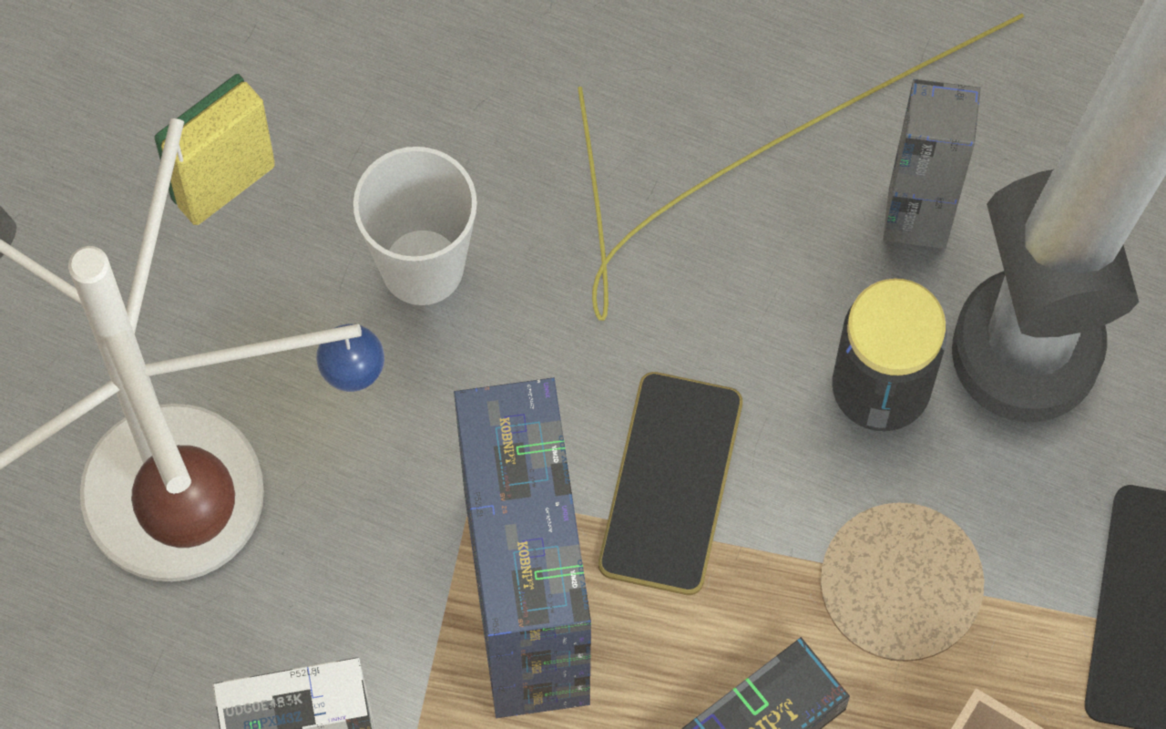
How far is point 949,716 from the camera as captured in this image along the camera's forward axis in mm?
2168

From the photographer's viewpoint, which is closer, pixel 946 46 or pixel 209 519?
pixel 209 519

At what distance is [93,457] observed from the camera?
2211mm

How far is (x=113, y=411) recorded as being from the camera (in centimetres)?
223.7

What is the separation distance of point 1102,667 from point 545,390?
0.42 meters

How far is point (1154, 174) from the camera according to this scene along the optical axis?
1.91m

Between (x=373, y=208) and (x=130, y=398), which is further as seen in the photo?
(x=373, y=208)

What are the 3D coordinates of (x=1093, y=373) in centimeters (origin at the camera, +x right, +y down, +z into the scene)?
(32.9, 0.6, 221.1)

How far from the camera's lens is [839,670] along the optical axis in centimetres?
217.8

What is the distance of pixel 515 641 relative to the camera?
2000mm

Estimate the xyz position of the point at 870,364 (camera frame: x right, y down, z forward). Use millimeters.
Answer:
(178, 0, 2129)

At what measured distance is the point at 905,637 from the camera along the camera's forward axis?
85.86 inches

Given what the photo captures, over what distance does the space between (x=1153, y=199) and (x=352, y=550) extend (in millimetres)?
582

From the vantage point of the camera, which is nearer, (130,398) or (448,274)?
(130,398)

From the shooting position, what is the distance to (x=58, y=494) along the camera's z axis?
7.276ft

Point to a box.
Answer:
(525, 547)

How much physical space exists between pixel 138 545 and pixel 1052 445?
23.37 inches

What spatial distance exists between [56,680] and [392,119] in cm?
43.8
